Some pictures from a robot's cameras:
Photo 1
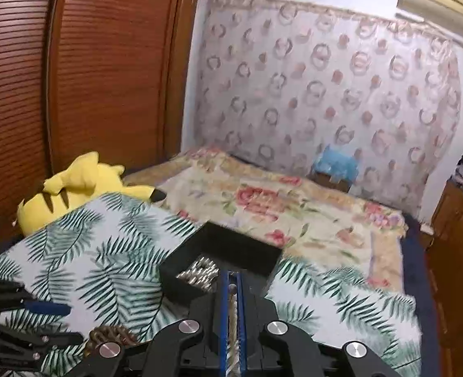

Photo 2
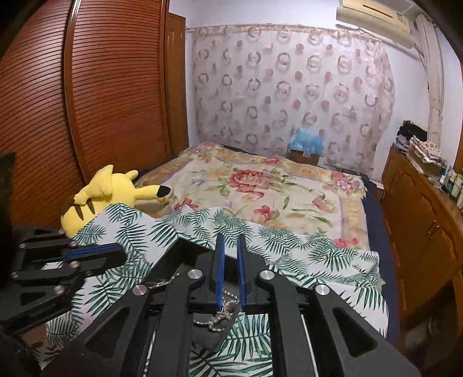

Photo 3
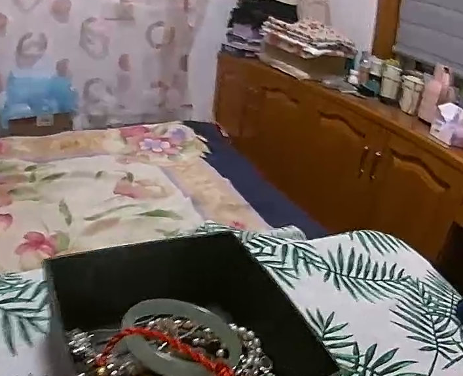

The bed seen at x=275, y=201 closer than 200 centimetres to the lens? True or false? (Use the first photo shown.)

true

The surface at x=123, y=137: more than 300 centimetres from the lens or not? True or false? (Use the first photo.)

false

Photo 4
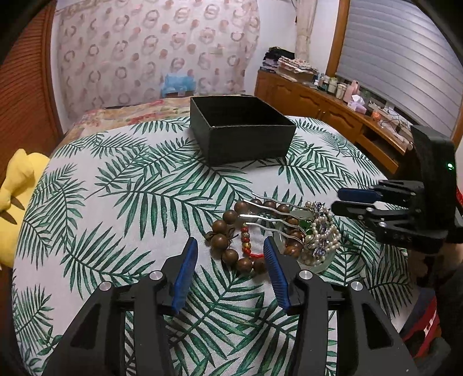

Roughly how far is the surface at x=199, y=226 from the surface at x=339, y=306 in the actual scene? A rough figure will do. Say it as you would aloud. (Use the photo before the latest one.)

sixty-three centimetres

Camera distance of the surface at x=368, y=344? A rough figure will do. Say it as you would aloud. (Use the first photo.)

twenty-six centimetres

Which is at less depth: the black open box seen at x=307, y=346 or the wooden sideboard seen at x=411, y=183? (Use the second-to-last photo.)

the black open box

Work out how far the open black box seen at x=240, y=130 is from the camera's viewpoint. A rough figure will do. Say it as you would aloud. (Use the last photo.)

twenty centimetres

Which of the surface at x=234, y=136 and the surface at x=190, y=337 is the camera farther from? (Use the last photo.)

the surface at x=234, y=136

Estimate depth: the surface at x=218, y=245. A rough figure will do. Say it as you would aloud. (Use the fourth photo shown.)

fourteen centimetres

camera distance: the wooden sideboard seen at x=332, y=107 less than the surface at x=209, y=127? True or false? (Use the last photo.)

false

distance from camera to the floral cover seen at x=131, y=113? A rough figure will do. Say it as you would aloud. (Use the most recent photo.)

one hundred centimetres

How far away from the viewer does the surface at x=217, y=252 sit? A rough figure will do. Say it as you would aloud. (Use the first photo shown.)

thirty-nine centimetres

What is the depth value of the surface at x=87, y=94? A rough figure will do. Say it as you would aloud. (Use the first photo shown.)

ninety-one centimetres

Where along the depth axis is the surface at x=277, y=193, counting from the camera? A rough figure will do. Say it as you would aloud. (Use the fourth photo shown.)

twenty-one centimetres

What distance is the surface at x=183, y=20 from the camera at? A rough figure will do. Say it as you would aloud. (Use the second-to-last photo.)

one hundred ninety-nine centimetres

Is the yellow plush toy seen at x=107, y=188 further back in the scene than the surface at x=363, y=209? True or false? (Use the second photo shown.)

false

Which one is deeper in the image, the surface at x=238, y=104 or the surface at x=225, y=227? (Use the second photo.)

the surface at x=238, y=104

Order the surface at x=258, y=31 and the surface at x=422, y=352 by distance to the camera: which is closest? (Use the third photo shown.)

the surface at x=422, y=352

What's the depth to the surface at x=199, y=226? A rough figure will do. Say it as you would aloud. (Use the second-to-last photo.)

ninety-three centimetres

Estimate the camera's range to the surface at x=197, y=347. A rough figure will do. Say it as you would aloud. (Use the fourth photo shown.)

nine centimetres

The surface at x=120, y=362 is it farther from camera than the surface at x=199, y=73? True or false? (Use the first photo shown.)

false

